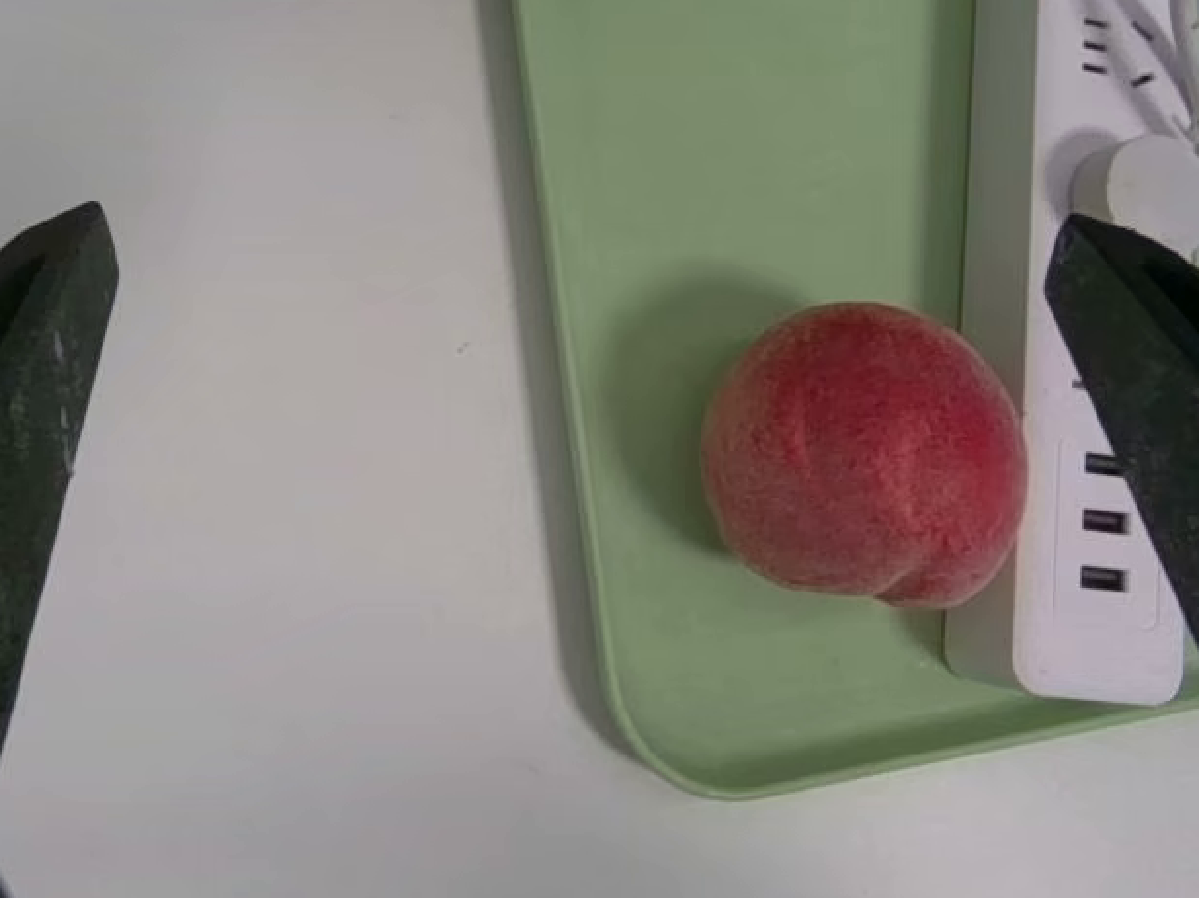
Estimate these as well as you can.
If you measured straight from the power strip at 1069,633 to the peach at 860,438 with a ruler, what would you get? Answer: 9.2cm
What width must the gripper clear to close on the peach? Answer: 7.0cm
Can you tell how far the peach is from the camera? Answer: 26.4cm
